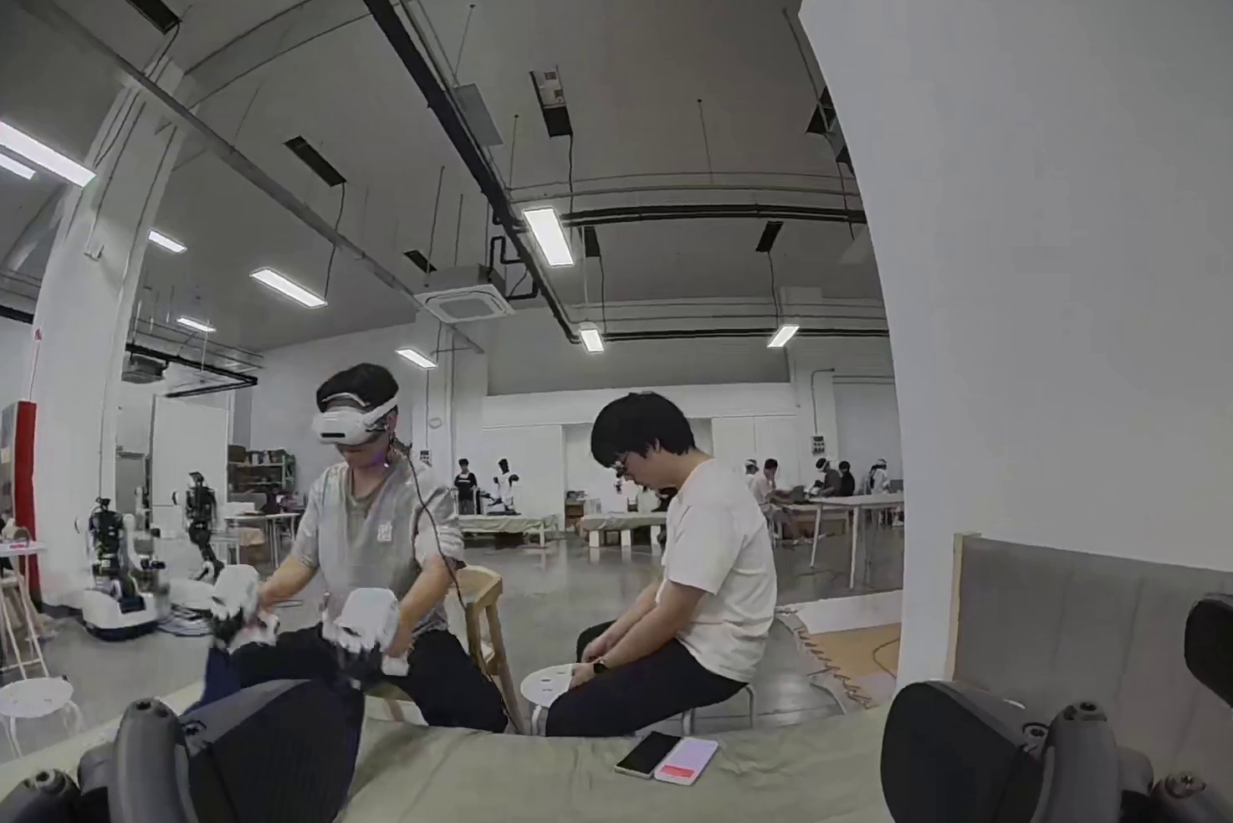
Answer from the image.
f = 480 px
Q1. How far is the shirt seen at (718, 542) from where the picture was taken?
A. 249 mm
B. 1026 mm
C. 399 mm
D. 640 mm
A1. B

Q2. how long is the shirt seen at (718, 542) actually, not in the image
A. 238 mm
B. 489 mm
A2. B

